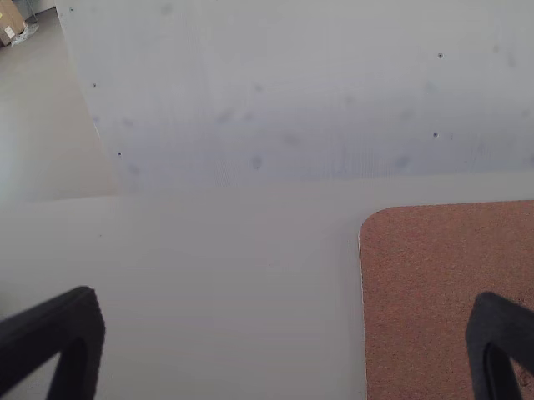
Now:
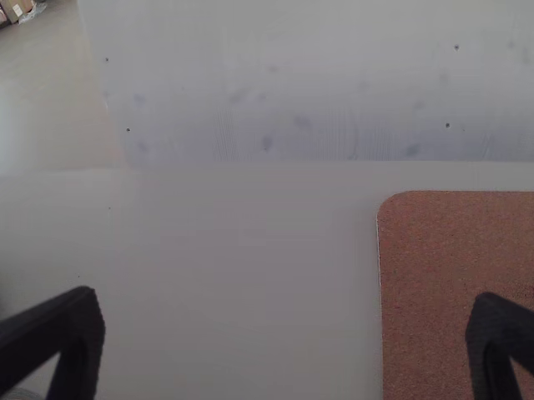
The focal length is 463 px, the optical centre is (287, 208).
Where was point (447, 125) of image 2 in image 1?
[435, 135]
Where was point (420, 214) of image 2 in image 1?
[402, 230]
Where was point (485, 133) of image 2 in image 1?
[473, 141]
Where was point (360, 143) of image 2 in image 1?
[348, 158]
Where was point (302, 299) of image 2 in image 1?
[286, 320]
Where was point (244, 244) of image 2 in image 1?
[229, 268]
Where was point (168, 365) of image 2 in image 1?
[159, 387]
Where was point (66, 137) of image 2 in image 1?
[62, 160]
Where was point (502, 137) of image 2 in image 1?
[491, 144]
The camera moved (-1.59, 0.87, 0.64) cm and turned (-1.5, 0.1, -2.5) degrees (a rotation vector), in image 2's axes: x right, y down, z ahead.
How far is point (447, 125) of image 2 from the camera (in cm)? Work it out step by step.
In image 1: (435, 135)
Lens distortion: too large to triangulate
Estimated depth ≈ 73.5 cm
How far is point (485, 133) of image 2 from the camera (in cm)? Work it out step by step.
In image 1: (473, 141)
Lens distortion: too large to triangulate
Estimated depth ≈ 73.8 cm
